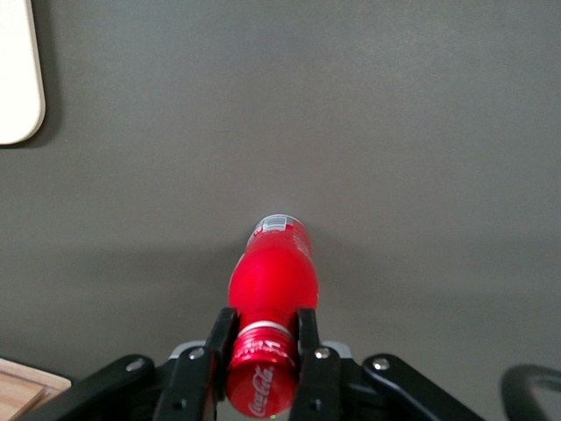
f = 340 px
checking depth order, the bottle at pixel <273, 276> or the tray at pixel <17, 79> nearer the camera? The bottle.
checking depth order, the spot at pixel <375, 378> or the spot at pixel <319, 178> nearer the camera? The spot at pixel <375, 378>.
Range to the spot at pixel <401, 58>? It's about 27.3 centimetres away.
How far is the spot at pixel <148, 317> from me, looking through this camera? 31.0 centimetres or so.
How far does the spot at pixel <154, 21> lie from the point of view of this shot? Somewhere near 26.8 centimetres.
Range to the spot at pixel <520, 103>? Depth: 28.0 centimetres.
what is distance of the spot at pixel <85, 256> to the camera It's about 30.1 centimetres away.
